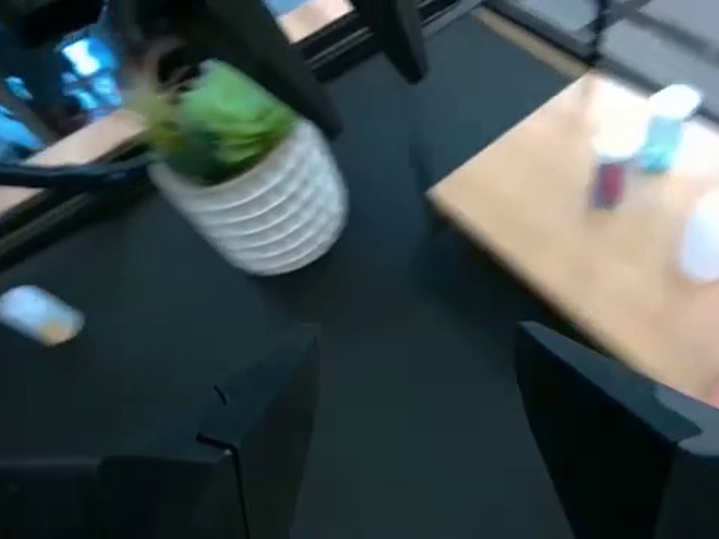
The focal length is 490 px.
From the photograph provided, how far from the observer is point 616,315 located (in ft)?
1.032

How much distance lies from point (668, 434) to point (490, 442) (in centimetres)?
30.1

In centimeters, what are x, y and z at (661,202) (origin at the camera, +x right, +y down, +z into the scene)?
(22.2, -4.9, 34.8)

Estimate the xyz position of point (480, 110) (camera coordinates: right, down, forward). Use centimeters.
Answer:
(12.9, -16.9, 51.4)

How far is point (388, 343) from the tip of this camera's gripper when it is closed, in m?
0.294

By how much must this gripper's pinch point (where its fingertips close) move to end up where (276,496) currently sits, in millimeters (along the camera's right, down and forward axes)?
(-29, 17, -31)

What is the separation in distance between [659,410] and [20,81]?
5.666 ft

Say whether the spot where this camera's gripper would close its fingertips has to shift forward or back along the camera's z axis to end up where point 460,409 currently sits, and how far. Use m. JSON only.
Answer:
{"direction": "forward", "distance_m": 0.247}

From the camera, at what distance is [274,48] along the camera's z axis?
16.8cm

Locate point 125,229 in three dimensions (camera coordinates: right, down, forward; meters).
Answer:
(-0.262, -0.044, 0.558)

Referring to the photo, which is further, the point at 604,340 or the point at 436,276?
the point at 436,276

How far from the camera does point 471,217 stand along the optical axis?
1.271 feet

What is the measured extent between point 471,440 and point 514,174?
0.213 metres

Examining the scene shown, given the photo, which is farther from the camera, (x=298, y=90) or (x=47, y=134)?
(x=47, y=134)

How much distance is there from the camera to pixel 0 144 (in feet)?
4.939

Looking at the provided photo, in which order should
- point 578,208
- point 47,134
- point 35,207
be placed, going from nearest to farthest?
point 578,208 < point 35,207 < point 47,134

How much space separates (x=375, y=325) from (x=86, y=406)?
10.67 inches

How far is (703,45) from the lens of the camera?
1.639m

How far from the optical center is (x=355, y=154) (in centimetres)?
52.6

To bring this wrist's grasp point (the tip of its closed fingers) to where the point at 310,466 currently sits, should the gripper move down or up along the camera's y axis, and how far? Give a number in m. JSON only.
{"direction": "down", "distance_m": 0.127}

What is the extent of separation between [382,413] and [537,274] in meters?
0.154

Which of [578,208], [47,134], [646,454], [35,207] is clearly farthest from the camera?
[47,134]

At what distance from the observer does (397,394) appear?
1.228 ft

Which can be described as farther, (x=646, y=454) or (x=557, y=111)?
(x=557, y=111)

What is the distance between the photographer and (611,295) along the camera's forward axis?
322 millimetres

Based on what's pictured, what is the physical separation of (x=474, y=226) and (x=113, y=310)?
0.363 metres

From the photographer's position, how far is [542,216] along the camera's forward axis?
0.370m
